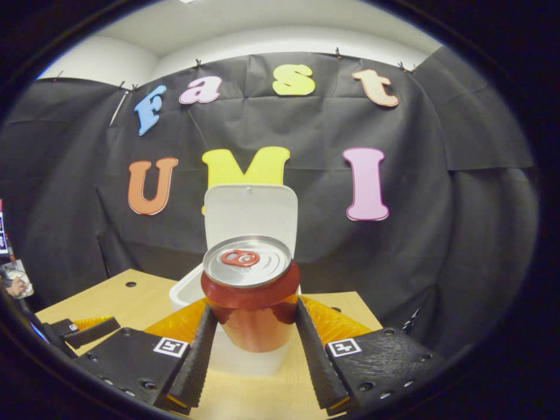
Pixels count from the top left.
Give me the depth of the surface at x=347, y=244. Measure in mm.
The z-distance from the camera to the surface at x=347, y=244 is 656 mm.
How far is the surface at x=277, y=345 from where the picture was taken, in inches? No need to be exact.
The distance from the camera to the surface at x=277, y=345 is 5 in.
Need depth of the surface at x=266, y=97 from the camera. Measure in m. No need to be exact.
The estimated depth of the surface at x=266, y=97 from the camera is 0.68 m.
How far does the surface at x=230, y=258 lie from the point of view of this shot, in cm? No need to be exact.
Seen from the camera, the surface at x=230, y=258 lies at a depth of 10 cm.
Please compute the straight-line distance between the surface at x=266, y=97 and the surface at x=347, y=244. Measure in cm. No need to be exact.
A string stretched from the surface at x=266, y=97 to the surface at x=347, y=244 would measure 77 cm.
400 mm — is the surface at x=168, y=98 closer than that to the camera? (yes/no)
no
